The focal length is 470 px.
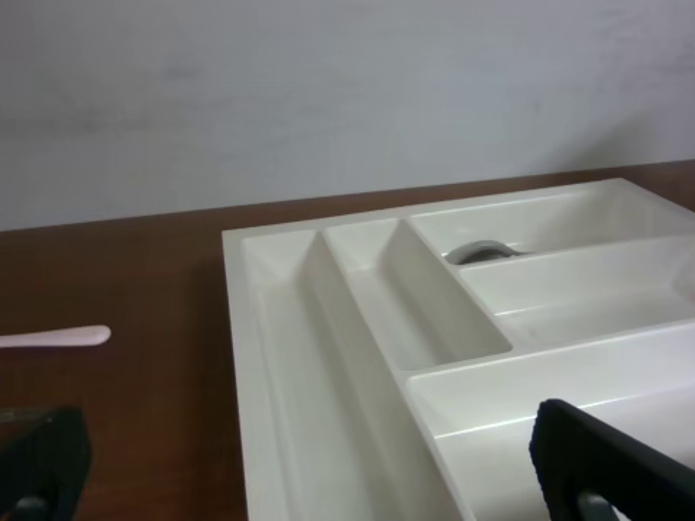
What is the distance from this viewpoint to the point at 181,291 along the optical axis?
439 mm

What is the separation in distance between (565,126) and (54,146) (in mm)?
654

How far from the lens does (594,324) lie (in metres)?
0.39

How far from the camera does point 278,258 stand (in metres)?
0.43

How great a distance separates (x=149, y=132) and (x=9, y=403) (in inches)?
13.30

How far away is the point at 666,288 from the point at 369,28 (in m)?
0.41

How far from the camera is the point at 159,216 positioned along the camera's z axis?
587 millimetres

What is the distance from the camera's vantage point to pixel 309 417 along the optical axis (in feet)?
1.02

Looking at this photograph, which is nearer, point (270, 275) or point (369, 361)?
point (369, 361)

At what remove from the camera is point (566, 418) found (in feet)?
0.29

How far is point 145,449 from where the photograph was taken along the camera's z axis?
28.7 cm

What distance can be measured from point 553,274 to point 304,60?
359 millimetres

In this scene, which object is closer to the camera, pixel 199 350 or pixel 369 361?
pixel 369 361

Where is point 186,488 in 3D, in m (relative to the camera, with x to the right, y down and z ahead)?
(-0.094, 0.132, 0.265)

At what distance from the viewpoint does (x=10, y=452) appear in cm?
6.8

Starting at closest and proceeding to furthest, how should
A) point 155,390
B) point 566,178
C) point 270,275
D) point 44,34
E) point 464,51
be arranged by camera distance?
point 155,390 < point 270,275 < point 44,34 < point 464,51 < point 566,178

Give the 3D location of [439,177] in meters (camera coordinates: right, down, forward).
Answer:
(0.124, -0.114, 0.653)

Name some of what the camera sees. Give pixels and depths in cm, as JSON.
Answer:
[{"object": "tray", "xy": [430, 303], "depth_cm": 39.0}]
